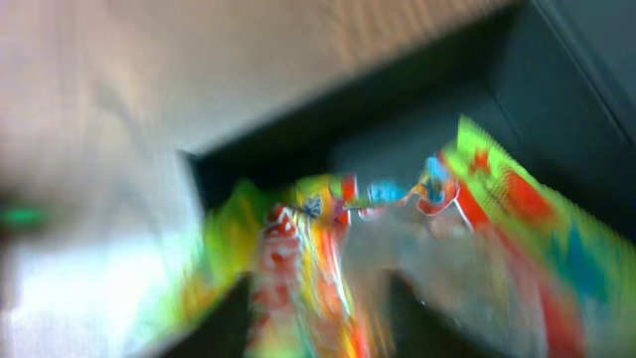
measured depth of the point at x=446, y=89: 8 inches.
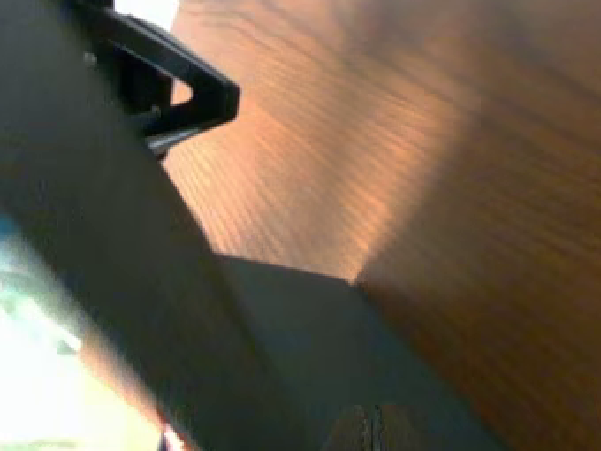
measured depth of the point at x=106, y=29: 10 inches.
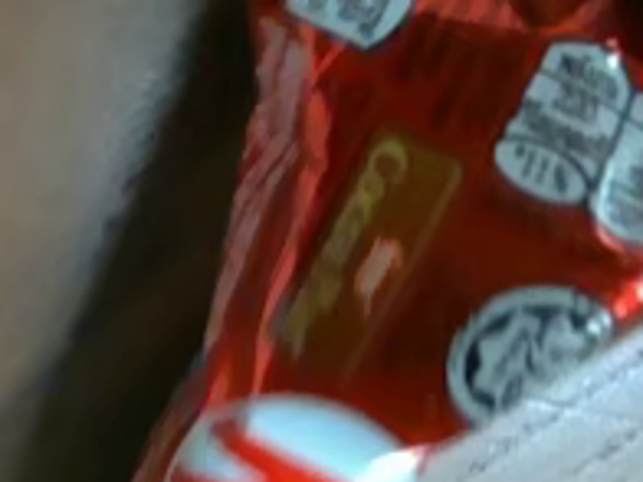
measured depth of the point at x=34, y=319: 4 inches.
